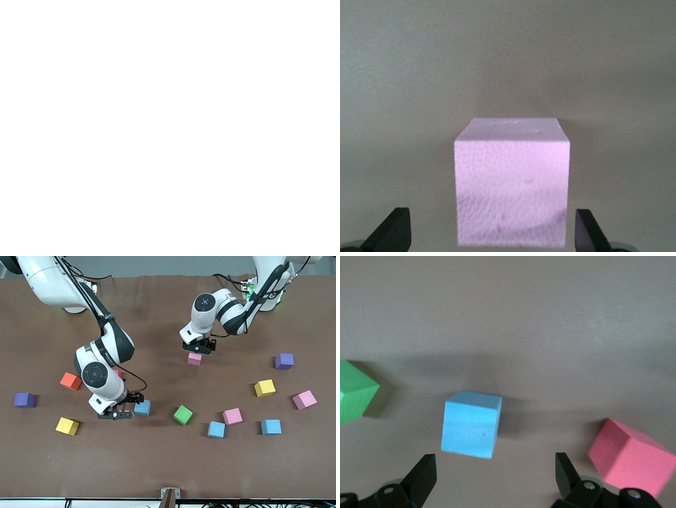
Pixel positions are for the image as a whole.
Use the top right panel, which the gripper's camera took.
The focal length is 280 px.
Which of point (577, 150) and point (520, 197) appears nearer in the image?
point (520, 197)

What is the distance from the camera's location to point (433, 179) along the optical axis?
0.219m

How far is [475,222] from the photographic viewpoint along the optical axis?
146 mm

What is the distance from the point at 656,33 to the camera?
188 millimetres

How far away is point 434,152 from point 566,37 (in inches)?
4.99

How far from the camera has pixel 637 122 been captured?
0.200 m

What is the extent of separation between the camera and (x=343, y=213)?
0.751 feet

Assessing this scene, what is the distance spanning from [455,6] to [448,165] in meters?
0.115

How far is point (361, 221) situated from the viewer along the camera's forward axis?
23.0 cm

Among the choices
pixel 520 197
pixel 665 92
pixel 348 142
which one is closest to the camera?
pixel 520 197

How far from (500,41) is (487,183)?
0.102 meters

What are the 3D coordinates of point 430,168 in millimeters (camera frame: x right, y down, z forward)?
(-59, 32, 217)

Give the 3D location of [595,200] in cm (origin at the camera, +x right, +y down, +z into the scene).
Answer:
(6.5, 5.6, 21.3)

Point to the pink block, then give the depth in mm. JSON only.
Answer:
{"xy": [512, 184], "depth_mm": 141}

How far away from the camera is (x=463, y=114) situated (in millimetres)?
207

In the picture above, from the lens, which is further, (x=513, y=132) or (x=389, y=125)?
(x=389, y=125)

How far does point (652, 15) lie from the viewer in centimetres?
18.6

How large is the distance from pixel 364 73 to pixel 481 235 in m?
0.143
